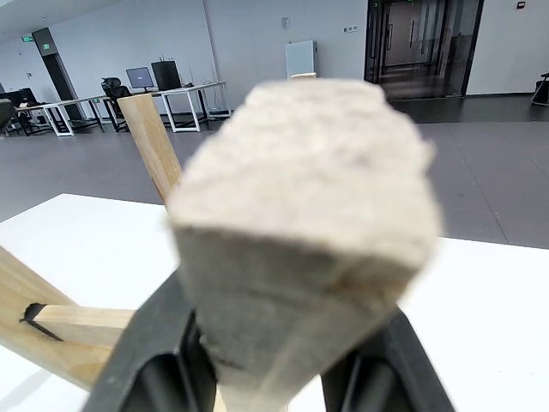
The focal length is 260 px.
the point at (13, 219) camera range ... 531 millimeters
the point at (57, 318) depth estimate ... 136 millimeters
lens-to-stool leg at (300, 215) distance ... 45 millimeters
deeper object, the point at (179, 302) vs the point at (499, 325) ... The point at (499, 325)
